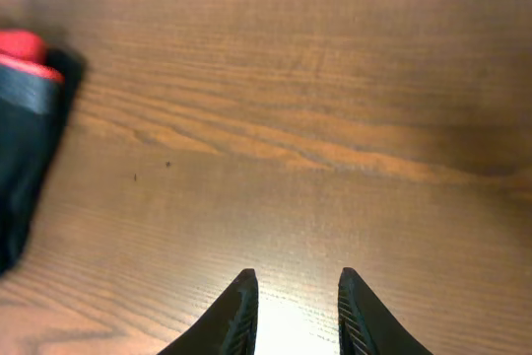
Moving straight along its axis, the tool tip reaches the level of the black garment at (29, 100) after 10.3 inches.
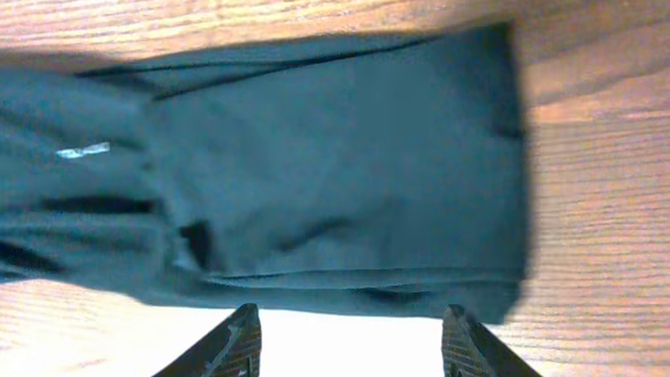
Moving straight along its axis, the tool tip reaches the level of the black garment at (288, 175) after 6.5 inches.
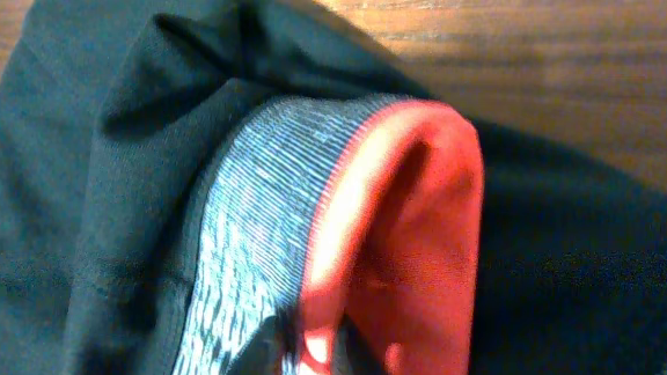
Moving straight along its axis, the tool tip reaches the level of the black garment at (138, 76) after 1.9 inches.
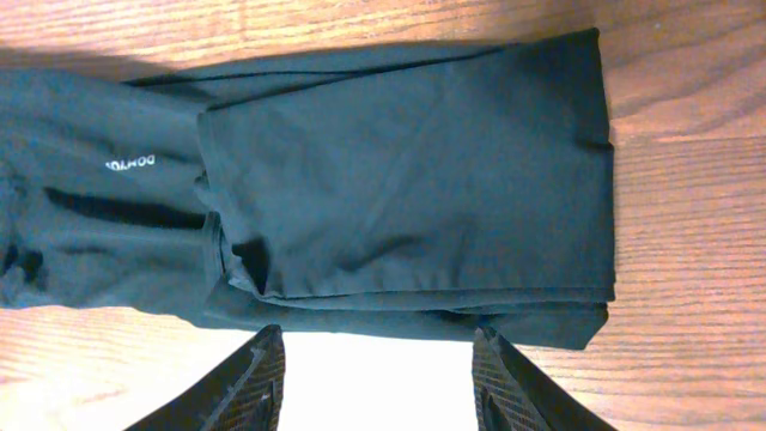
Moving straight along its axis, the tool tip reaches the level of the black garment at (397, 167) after 5.8 inches.
